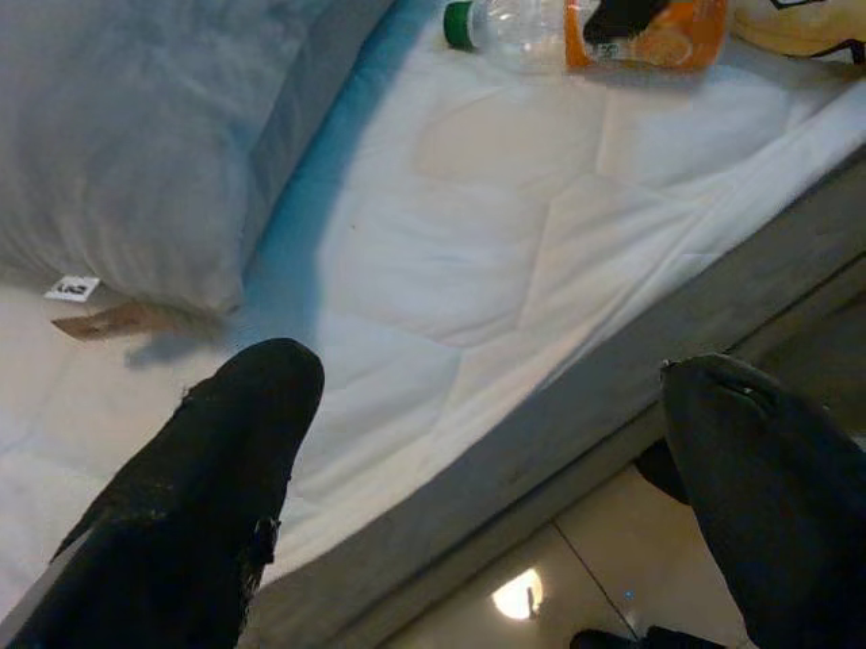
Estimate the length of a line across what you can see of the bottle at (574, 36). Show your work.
Physical size ≈ 18.3 cm
Edge pixels: (445, 36), (724, 36)
Size in the image = 724 - 445 = 279 px
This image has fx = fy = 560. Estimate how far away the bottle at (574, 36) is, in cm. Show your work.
Depth = focal length · physical size / size in the image = 560 · 18.3 / 279 = 36.7 cm
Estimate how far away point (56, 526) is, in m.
0.316
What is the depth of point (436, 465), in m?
0.325
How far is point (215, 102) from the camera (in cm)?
25.6
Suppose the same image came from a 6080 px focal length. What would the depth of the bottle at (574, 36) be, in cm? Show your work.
Depth = focal length · physical size / size in the image = 6080 · 18.3 / 279 = 398.8 cm
